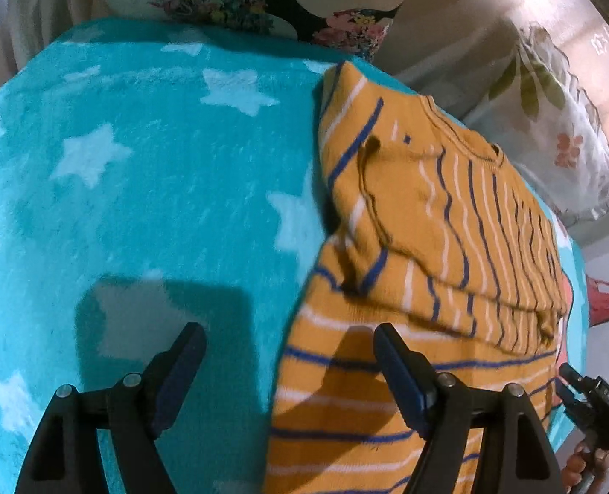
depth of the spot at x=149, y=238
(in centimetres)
12 centimetres
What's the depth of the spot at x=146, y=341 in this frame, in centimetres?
10 centimetres
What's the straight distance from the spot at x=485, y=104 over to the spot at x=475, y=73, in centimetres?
5 centimetres
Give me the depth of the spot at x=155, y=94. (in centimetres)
14 centimetres
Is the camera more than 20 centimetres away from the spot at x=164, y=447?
no
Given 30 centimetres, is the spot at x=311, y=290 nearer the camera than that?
yes
